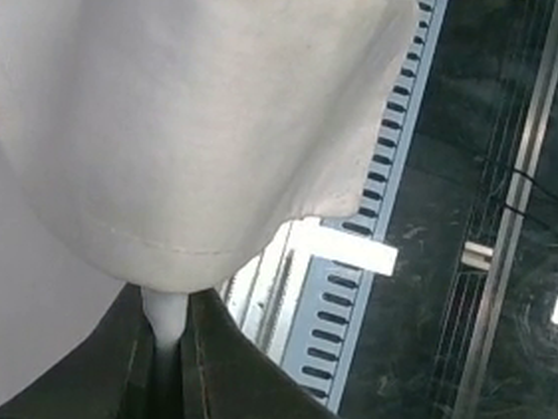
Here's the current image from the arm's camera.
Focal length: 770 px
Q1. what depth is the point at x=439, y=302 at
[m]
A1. 0.480m.

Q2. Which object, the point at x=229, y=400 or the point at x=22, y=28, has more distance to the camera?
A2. The point at x=22, y=28.

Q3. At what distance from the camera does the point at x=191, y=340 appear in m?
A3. 0.101m.

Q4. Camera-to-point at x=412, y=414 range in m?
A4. 0.472m.

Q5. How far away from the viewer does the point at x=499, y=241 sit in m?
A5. 0.491m.

